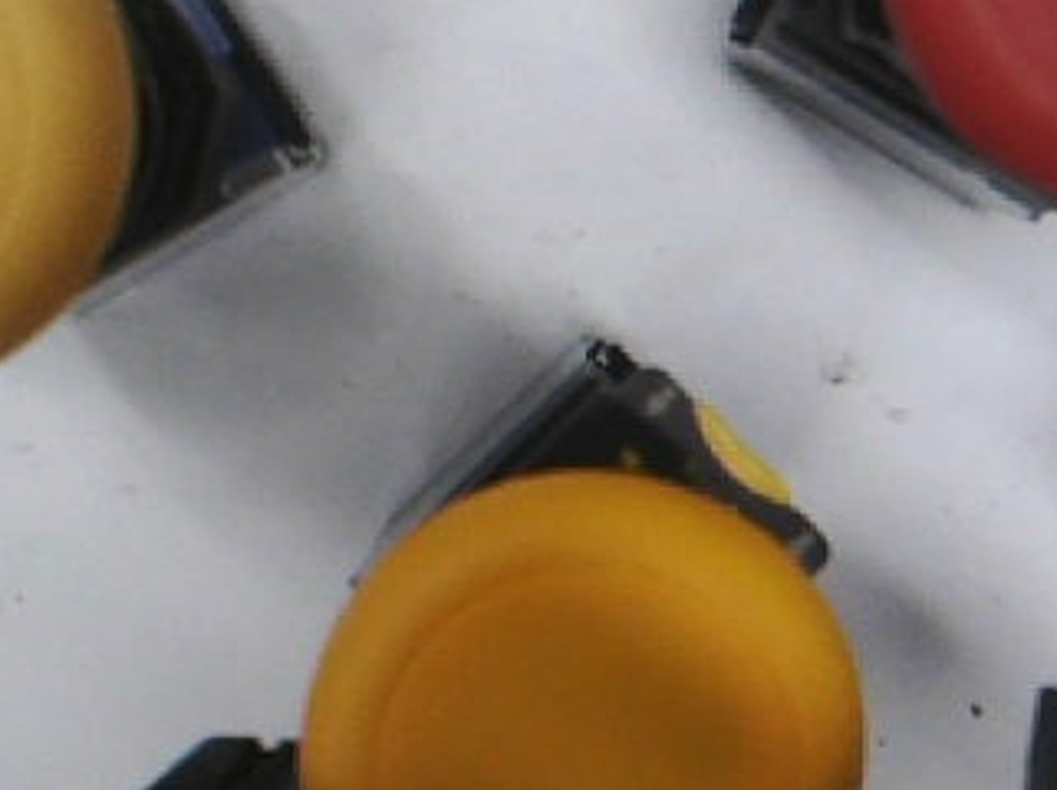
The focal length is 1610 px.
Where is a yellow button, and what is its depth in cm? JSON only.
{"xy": [581, 752], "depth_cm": 10.7}
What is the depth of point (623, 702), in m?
0.107
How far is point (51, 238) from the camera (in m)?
0.102
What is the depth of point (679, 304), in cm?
17.9
